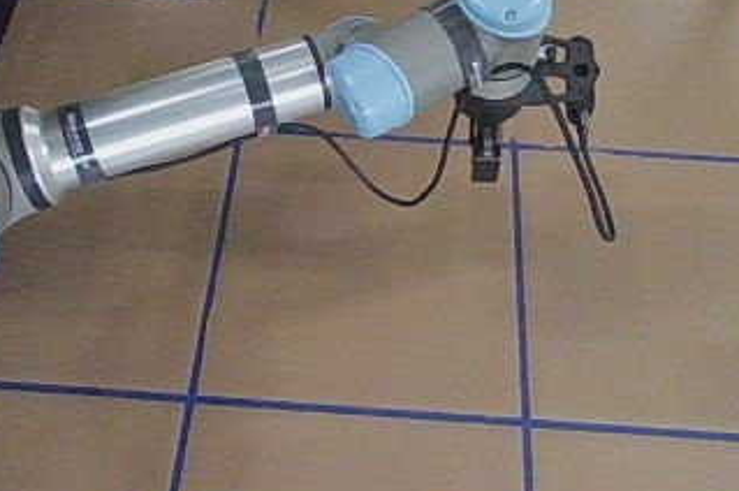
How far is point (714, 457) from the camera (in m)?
0.981
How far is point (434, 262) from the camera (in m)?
1.125
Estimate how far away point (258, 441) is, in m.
0.993
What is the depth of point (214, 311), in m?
1.085
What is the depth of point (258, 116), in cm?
78.9
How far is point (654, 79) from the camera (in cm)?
130.9
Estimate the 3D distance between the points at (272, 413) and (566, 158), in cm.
54.2
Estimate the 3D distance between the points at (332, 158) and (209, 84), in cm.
46.4
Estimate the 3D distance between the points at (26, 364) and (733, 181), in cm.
96.9
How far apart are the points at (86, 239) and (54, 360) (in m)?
0.171
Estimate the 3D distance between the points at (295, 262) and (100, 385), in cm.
28.2
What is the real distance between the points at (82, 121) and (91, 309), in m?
0.414
